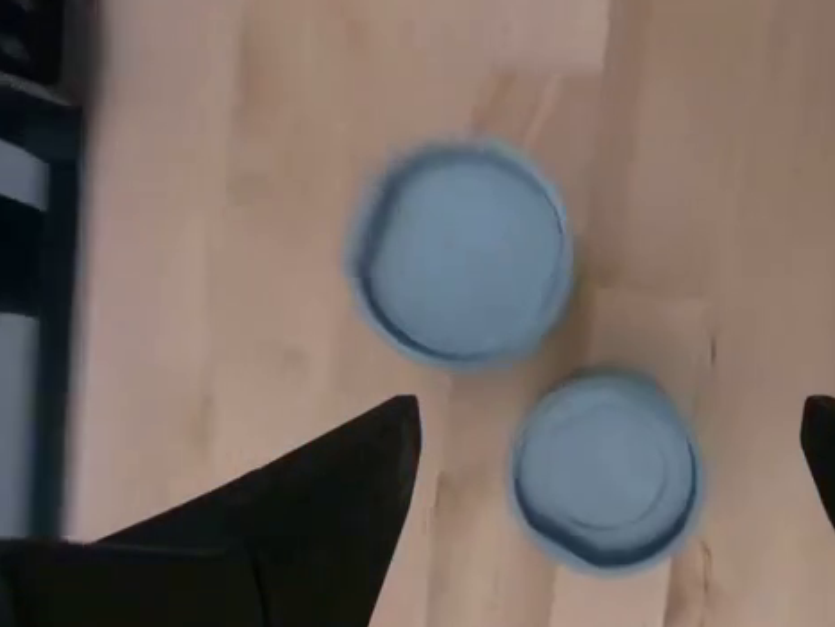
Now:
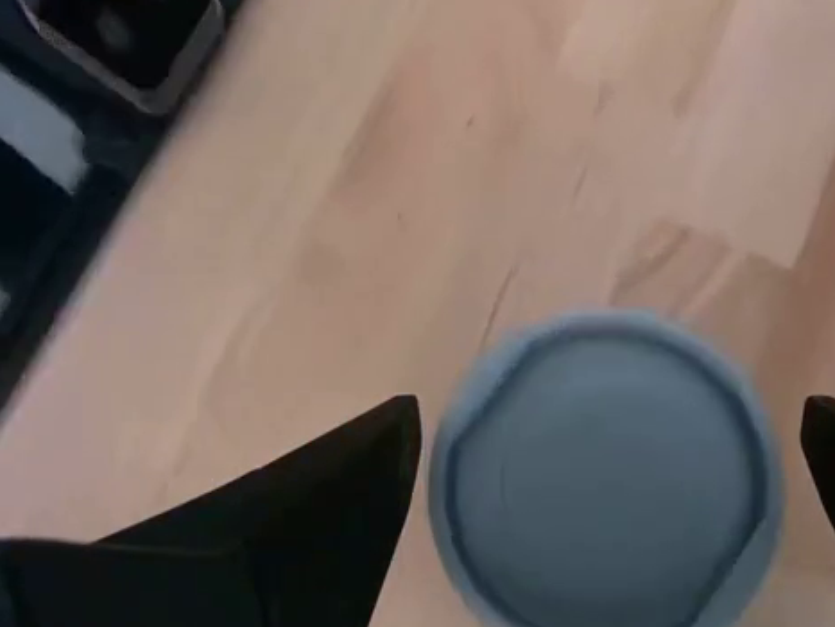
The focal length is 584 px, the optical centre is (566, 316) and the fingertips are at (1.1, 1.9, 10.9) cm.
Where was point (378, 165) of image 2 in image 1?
[261, 89]
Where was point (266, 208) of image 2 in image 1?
[189, 154]
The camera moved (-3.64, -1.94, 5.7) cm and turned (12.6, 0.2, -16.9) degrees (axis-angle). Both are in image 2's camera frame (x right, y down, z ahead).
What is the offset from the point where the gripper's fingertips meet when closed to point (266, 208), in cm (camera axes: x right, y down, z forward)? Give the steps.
In image 1: (189, 154)
Lens distortion: small, but the point shifts too little to triangulate reliably
Estimated depth ≈ 17.9 cm
Right of the camera = (x - centre x) * depth / focal length = (266 - 566) * 17.9 / 584 = -9.2 cm
Down from the camera = (y - centre y) * depth / focal length = (208 - 316) * 17.9 / 584 = -3.3 cm
Offset = (right, down, depth) - fingertips = (-9.2, -3.3, 17.9) - (1.1, 1.9, 10.9) = (-10.3, -5.2, 7.0) cm
If I closed now, would that point be between the fingertips? no
